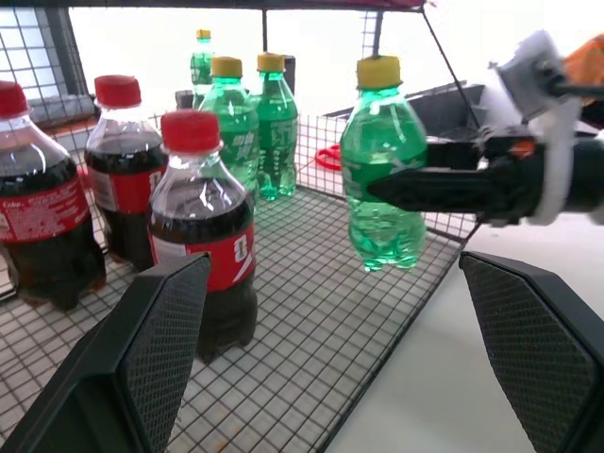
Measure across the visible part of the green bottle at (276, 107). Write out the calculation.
True size: about 15.3 cm
Edges: (275, 53), (278, 194)
Apparent size = sqrt((278 - 275)^2 + (194 - 53)^2) = 141 px
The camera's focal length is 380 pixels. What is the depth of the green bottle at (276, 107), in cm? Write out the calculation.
Depth = focal length * true size / apparent size = 380 * 15.3 / 141 = 41.2 cm
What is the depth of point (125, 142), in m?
0.26
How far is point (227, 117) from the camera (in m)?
0.34
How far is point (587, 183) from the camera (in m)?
0.22
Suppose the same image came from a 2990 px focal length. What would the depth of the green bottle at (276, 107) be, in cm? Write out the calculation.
Depth = focal length * true size / apparent size = 2990 * 15.3 / 141 = 324.4 cm
